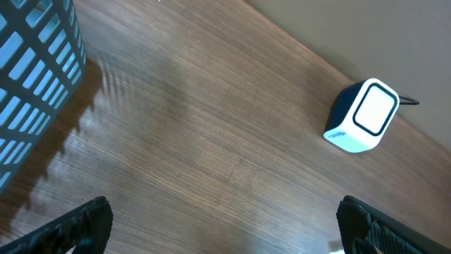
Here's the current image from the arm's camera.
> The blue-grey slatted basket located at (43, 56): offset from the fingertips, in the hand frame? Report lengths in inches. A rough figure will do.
left by 6 inches, up by 2 inches, forward by 5 inches
